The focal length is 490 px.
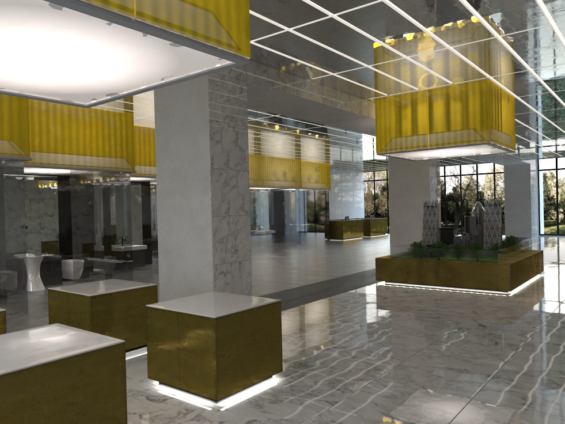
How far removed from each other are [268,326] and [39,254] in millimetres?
11417

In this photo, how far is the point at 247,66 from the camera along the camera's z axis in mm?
11239

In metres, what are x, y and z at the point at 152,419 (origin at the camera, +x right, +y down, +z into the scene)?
(-1.53, 2.48, 5.66)

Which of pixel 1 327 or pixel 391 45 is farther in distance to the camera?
pixel 391 45

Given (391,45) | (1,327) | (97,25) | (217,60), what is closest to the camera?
(97,25)

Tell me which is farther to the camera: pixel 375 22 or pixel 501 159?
pixel 501 159

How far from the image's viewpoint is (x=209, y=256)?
33.2 ft

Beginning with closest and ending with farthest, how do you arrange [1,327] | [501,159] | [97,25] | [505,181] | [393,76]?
[97,25], [1,327], [393,76], [501,159], [505,181]

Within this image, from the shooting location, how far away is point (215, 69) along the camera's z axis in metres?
5.74

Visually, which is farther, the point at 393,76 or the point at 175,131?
the point at 393,76

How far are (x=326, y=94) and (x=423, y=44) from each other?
3.48 m

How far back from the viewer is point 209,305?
6.84m

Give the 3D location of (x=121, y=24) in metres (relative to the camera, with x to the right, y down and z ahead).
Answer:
(-1.37, -1.64, 4.10)

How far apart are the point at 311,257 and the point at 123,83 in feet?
68.1

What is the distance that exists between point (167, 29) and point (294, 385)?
16.6 ft

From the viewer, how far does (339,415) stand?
617 centimetres

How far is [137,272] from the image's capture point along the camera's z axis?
1966 cm

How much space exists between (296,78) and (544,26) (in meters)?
5.04

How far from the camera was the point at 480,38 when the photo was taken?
1140 centimetres

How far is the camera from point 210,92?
10.1 meters

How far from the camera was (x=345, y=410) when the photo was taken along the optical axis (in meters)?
6.34

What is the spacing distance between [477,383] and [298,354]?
2607mm

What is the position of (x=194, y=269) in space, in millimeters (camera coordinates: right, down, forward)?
(-1856, 1223, 10342)
